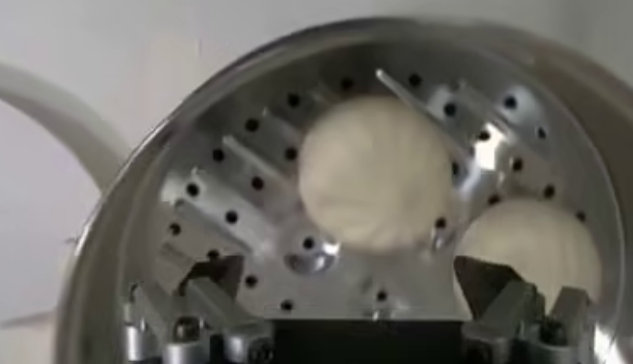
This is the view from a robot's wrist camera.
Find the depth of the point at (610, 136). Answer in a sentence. I'd estimate 0.282 m.
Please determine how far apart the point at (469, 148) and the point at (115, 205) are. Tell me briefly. Around 0.178 m.
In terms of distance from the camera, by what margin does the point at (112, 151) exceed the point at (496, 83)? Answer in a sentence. The point at (112, 151) is farther by 0.134 m.
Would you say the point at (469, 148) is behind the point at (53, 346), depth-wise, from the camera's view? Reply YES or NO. YES
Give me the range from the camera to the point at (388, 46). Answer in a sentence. Its depth is about 0.278 m.
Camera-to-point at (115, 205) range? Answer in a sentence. It's about 0.232 m away.
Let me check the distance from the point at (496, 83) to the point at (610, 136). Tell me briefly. Roughly 0.063 m.
